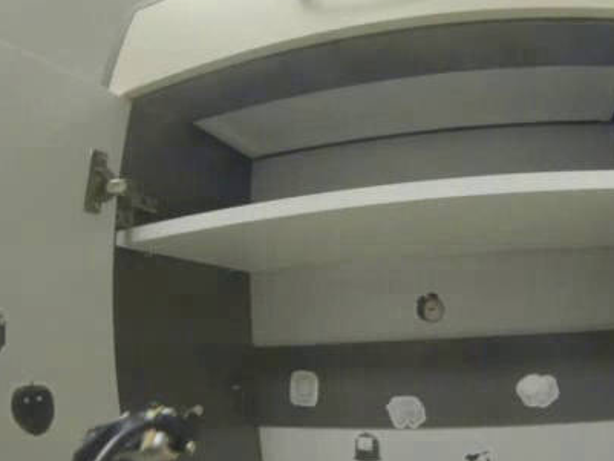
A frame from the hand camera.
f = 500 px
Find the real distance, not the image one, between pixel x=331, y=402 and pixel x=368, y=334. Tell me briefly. ~11.5 centimeters
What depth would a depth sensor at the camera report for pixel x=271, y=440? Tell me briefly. Pixel x=271, y=440 sits about 63.2 centimeters away.
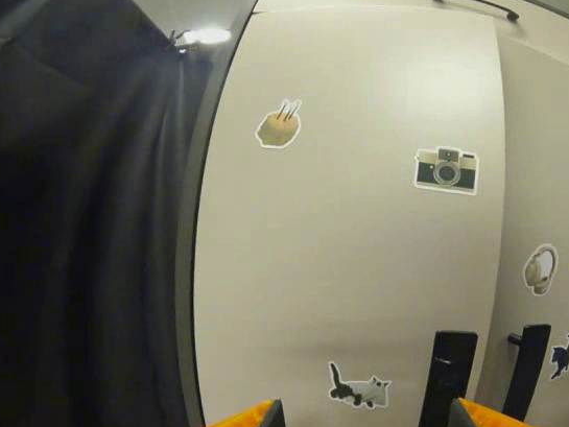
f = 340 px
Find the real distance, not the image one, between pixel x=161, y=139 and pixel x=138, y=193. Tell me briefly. ~18.8 centimeters
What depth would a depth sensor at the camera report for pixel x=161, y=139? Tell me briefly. Pixel x=161, y=139 sits about 91.1 centimeters away.
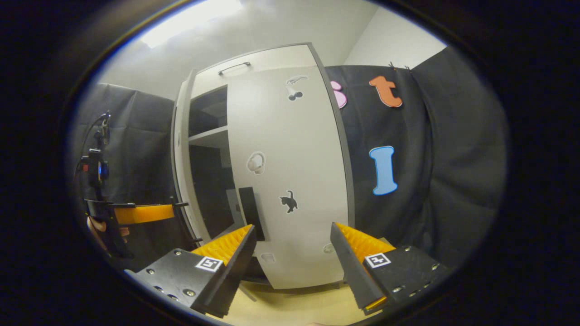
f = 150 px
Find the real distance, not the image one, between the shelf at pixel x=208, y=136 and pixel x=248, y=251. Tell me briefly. ~45.7 centimeters
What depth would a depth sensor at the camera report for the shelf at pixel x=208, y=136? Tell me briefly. The shelf at pixel x=208, y=136 sits about 43.4 centimeters away.
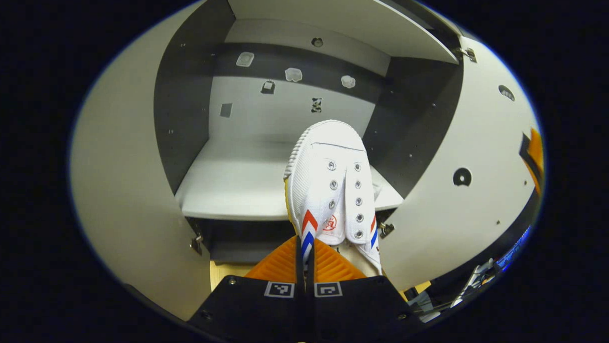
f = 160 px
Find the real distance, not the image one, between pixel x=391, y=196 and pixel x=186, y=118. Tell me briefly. ~46.6 centimeters
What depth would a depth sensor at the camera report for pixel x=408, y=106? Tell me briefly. Pixel x=408, y=106 sits about 31.9 centimeters away.
